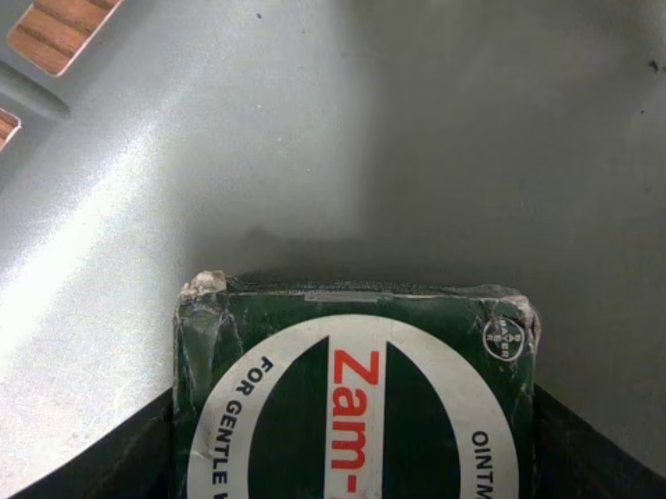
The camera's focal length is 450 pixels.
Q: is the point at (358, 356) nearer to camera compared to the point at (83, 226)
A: yes
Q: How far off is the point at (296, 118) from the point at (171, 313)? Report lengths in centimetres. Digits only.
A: 5.2
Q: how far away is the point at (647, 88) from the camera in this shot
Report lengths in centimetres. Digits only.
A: 10.0
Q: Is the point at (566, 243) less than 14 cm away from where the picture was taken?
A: yes
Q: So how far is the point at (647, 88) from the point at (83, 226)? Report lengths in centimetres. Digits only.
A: 13.1
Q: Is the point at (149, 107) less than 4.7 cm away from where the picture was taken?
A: no
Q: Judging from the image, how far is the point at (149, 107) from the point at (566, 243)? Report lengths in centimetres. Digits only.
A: 9.9
